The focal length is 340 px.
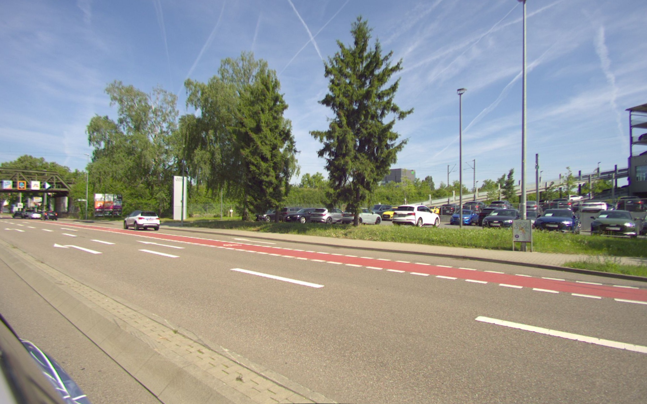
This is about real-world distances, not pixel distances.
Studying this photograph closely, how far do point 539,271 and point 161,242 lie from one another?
52.5 ft

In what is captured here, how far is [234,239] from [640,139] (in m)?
84.0

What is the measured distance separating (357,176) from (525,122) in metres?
8.97

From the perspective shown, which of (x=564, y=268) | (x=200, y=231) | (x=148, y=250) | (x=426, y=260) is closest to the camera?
(x=564, y=268)

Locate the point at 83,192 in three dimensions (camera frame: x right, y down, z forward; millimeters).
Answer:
(-42328, -1563, 60654)

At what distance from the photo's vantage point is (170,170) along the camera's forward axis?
1796 inches

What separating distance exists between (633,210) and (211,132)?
35.3 metres

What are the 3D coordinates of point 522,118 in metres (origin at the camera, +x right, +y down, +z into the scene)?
(8.26, -3.26, 13.61)

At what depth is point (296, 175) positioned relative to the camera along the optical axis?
34.1 metres

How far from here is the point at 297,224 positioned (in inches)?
1047

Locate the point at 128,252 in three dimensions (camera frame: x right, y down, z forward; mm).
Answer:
(-6887, 1825, 12199)

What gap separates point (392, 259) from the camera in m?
11.9

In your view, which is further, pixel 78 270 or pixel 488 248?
pixel 488 248

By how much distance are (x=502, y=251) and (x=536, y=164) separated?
34.8m

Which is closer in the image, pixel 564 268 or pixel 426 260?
pixel 564 268

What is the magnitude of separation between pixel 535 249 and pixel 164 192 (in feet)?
144

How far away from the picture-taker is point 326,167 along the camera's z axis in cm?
2142

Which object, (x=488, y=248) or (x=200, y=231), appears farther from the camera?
(x=200, y=231)

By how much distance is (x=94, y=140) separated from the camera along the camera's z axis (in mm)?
41914

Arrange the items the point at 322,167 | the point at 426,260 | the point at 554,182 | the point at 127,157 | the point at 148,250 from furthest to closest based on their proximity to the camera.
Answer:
the point at 554,182 → the point at 127,157 → the point at 322,167 → the point at 148,250 → the point at 426,260

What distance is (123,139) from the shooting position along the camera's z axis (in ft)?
143

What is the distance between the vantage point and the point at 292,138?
26.3m

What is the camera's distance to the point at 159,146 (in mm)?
43538
